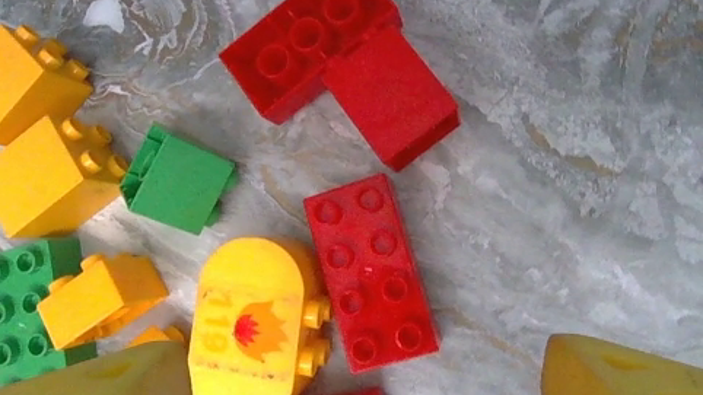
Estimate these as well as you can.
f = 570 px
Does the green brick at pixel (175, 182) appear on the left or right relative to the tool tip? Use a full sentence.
Compared with the jaws, the green brick at pixel (175, 182) is off to the left.
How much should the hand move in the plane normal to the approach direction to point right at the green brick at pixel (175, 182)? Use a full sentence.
Aligning the claw with the green brick at pixel (175, 182) in the tool frame takes 2.7 inches left and 1.1 inches down.
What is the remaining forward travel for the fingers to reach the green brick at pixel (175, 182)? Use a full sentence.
The axial distance from the jaws to the green brick at pixel (175, 182) is 4.5 inches.
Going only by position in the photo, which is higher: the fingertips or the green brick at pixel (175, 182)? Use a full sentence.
In the photo, the green brick at pixel (175, 182) appears higher than the fingertips.
